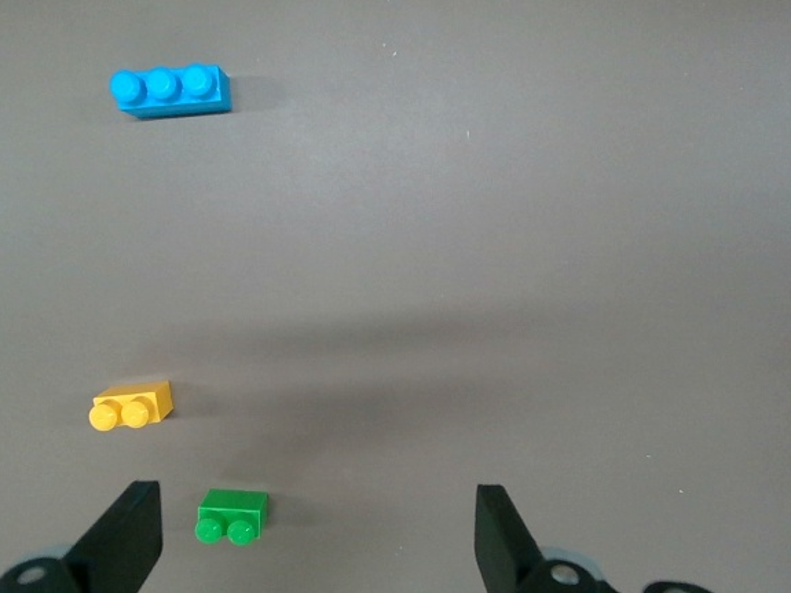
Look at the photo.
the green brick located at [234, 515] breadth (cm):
6.6
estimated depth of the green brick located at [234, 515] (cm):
52.6
